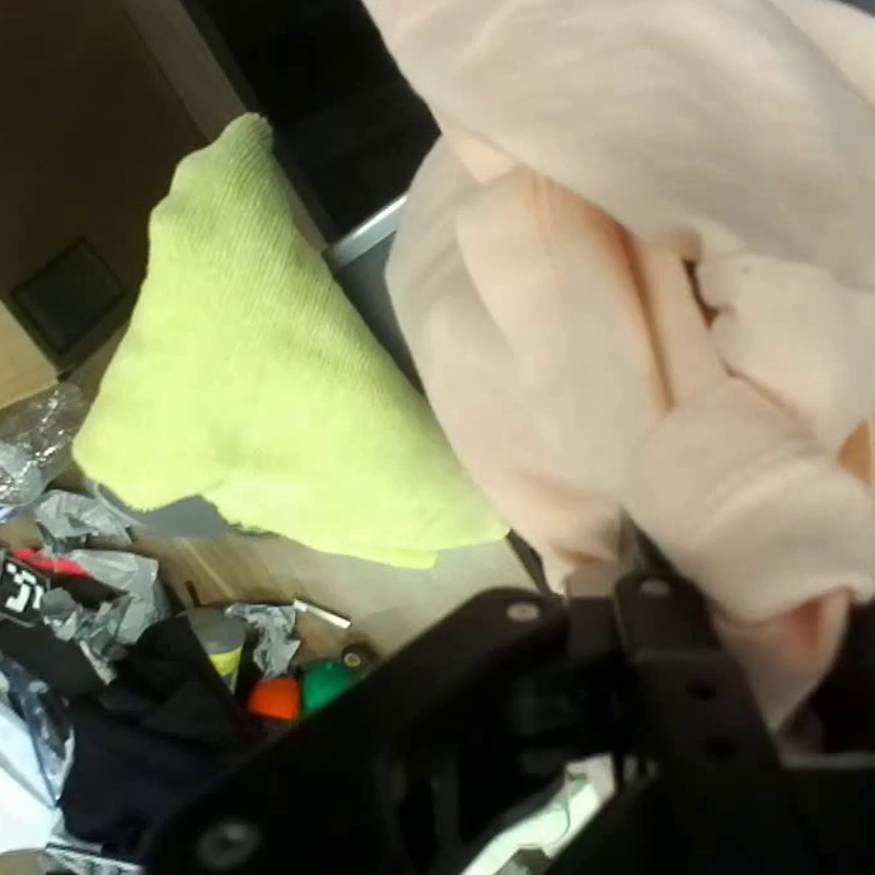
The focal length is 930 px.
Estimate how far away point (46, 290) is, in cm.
46.3
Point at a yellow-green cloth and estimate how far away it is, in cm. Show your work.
Location: (258, 412)
Edges: (103, 484), (368, 328)
Size in the image = √((368 − 103)² + (484 − 328)²) = 308 px
Actual size ≈ 10.7 cm
Depth = focal length × actual size / size in the image = 930 × 10.7 / 308 = 32.3 cm
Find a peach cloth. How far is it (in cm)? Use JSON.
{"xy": [716, 361], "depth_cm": 15.0}
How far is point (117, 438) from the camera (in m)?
0.316
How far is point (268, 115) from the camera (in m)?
1.360
